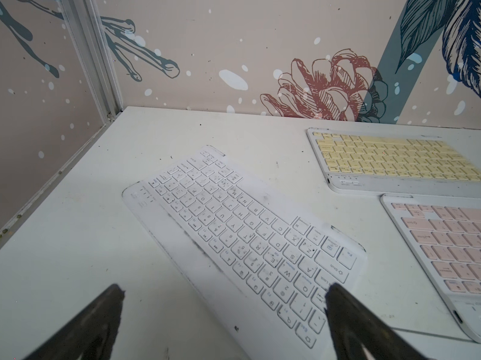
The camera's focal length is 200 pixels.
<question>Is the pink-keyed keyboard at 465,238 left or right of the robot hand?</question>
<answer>Right.</answer>
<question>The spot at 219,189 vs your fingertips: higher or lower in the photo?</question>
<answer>Higher.</answer>
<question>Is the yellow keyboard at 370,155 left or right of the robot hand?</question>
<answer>Right.</answer>
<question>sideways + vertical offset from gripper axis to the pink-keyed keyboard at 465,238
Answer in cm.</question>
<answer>Right by 26.6 cm; down by 7.0 cm.</answer>
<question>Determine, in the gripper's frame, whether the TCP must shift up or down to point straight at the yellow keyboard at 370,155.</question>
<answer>Down.</answer>
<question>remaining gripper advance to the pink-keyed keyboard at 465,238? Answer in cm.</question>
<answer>10.9 cm.</answer>
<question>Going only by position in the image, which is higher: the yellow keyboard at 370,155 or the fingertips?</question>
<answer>The yellow keyboard at 370,155.</answer>
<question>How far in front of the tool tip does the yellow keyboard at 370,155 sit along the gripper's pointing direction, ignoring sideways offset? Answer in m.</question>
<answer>0.241 m.</answer>
